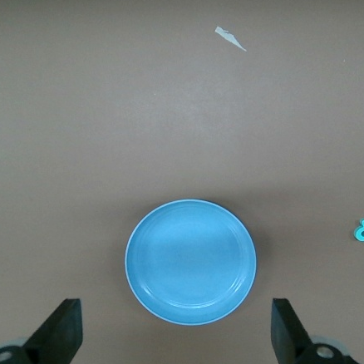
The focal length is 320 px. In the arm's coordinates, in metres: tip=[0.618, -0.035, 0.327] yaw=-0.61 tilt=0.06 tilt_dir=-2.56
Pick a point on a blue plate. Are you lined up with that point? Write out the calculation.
Blue plate: at (190, 261)
Spot straight below the gripper: (196, 193)
Offset right in the image ~ -0.011 m
Offset up in the image ~ -0.105 m
Image right, in the arm's axes = (cos(yaw), sin(yaw)) = (cos(-0.61), sin(-0.61)) = (0.820, -0.573)
Image up, in the arm's axes = (-sin(yaw), cos(yaw)) = (0.573, 0.820)
Move = offset right * image right + offset up * image up = -0.011 * (0.820, -0.573) + (-0.105) * (0.573, 0.820) = (-0.069, -0.080) m
Goal = tip + move = (0.618, -0.035) + (-0.069, -0.080) = (0.549, -0.115) m
Distance to move = sqrt((-0.069)**2 + (-0.080)**2) = 0.106 m
Lined up (within 0.02 m)? 0.106 >= 0.02, so no
